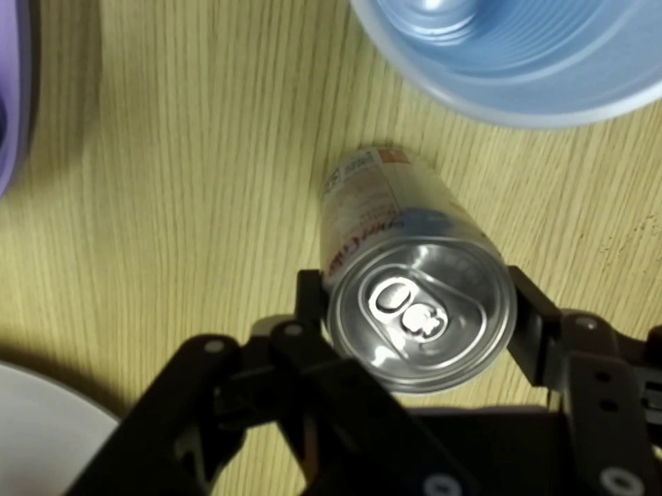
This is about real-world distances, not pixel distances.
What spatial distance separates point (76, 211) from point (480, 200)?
7.66 inches

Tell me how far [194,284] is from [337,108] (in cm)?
11.4

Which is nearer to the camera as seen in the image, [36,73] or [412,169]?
[412,169]

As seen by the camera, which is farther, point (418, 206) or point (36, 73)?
point (36, 73)

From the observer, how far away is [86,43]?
21.1 centimetres

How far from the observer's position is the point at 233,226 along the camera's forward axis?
24.5cm

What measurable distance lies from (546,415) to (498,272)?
2.24 inches

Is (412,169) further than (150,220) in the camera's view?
No

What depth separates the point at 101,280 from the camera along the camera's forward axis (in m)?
0.256

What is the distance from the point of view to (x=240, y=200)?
0.786 feet

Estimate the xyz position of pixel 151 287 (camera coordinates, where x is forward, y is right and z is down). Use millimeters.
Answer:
(258, -93, 21)

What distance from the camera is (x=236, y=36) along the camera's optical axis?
0.211 m

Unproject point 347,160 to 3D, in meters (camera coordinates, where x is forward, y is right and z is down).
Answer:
(0.219, 0.007, -0.038)

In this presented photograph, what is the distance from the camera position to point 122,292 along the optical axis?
0.850 ft

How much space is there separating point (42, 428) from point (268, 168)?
0.207m

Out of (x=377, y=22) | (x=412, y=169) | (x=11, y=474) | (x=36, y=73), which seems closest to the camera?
(x=377, y=22)

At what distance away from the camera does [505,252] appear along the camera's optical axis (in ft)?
0.824

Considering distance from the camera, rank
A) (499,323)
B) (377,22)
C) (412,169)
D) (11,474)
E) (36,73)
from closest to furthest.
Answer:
1. (377,22)
2. (499,323)
3. (412,169)
4. (36,73)
5. (11,474)

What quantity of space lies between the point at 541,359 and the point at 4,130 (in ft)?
0.752

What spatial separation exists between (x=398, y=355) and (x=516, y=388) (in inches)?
6.40

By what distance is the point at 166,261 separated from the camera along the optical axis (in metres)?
0.252

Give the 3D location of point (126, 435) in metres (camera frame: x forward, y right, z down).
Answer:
(0.087, -0.035, 0.033)

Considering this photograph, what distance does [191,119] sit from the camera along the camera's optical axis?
22.4 cm
